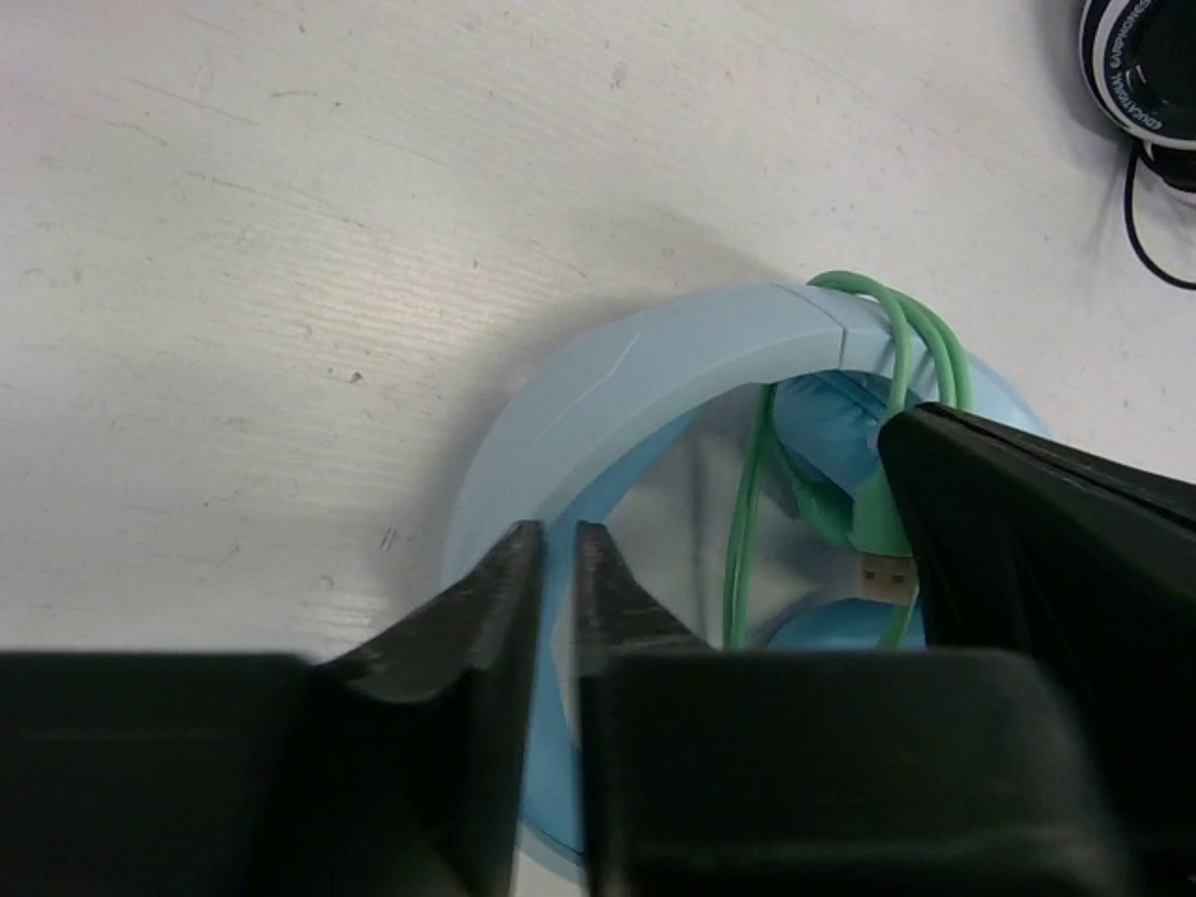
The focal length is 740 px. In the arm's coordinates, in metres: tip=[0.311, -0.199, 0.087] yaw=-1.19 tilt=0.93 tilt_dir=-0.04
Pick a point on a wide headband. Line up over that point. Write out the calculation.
Wide headband: at (654, 365)
Spot straight below the gripper: (550, 535)
Gap right in the image ~ 0.022 m
Gap up in the image ~ 0.035 m
Image right, in the arm's axes = (cos(yaw), sin(yaw)) = (cos(-1.19), sin(-1.19)) = (0.372, -0.928)
Image up, in the arm's axes = (-sin(yaw), cos(yaw)) = (0.928, 0.372)
Move = gap right * image right + gap up * image up = 0.022 * (0.372, -0.928) + 0.035 * (0.928, 0.372) = (0.041, -0.007) m
Goal = tip + move = (0.311, -0.199) + (0.041, -0.007) = (0.352, -0.206) m
Length of the move = sqrt(0.041**2 + (-0.007)**2) = 0.042 m
Lined up to begin with (within 0.02 m)? 0.042 >= 0.02, so no
